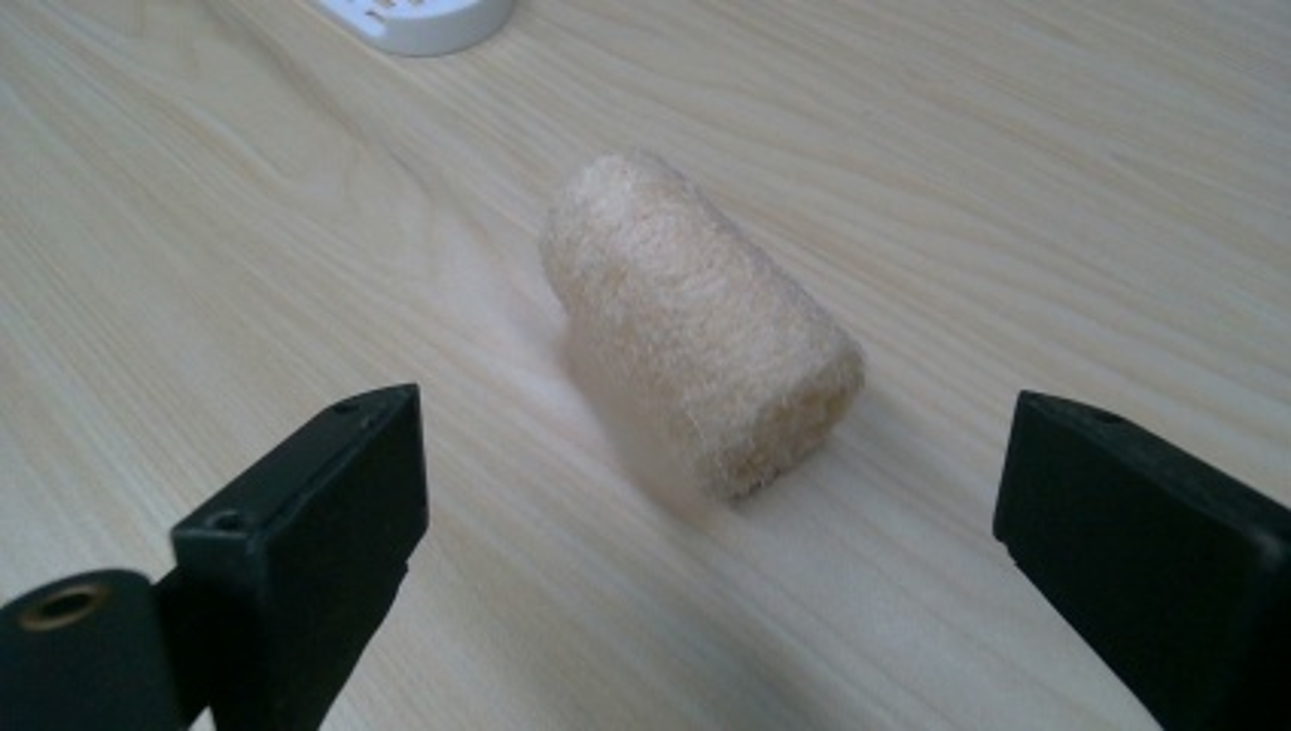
Wider than 10 cm? I mean the loofah roll @ <704, 333>.
=> no
How much length does the loofah roll @ <704, 333> have? In centimetres, please.
=> 9.0 cm
